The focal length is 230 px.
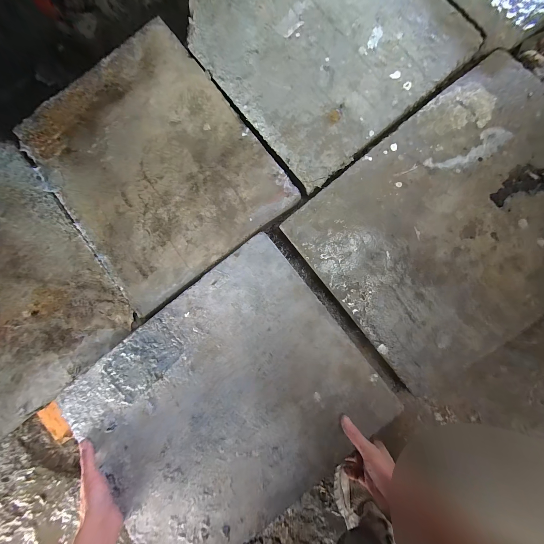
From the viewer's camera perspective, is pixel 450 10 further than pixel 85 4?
No

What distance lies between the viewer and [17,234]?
465 mm

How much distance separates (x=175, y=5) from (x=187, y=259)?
656 millimetres

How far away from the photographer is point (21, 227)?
1.539ft

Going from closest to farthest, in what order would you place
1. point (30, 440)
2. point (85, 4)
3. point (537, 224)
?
point (537, 224) < point (30, 440) < point (85, 4)

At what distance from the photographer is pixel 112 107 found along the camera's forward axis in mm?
467

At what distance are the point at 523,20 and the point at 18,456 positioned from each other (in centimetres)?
125.5

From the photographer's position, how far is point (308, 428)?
388 millimetres

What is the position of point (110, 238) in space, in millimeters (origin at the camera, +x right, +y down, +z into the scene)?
(-317, -65, 458)

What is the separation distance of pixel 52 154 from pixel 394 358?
0.76 metres

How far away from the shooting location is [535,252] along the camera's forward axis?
38.2cm

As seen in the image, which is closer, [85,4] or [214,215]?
[214,215]

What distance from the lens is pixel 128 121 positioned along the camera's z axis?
0.47 metres

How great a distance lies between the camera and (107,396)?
1.351ft

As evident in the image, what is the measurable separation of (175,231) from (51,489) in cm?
60.7

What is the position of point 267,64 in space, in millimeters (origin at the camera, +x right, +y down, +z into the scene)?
(-8, -401, 448)

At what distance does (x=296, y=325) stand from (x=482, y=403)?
372 mm

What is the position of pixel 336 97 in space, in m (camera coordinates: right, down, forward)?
(0.121, -0.326, 0.434)

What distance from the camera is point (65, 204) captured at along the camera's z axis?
465 millimetres

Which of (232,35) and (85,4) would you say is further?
(85,4)

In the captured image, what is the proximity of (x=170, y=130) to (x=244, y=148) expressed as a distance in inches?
6.08

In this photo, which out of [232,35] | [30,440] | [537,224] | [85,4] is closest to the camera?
[537,224]

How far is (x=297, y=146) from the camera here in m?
0.44
